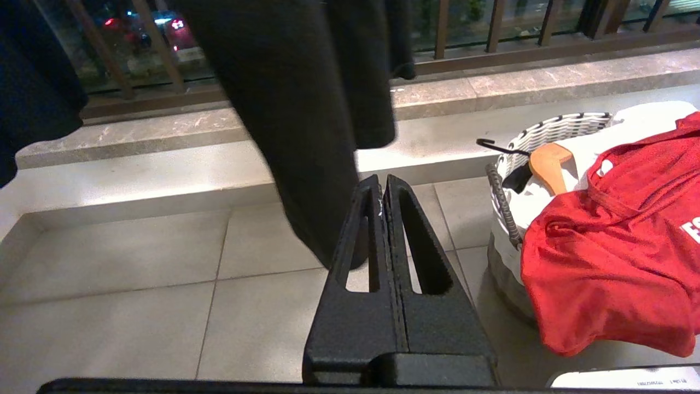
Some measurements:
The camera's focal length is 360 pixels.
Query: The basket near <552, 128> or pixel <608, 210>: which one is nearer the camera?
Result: Looks like pixel <608, 210>.
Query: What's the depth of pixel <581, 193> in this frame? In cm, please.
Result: 49.6 centimetres or so.
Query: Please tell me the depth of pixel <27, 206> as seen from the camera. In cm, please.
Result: That's 98.1 centimetres.
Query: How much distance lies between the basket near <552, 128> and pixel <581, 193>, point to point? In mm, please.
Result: About 192 millimetres.
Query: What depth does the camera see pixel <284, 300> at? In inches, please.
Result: Looks like 31.5 inches.
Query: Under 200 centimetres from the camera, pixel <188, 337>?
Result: yes
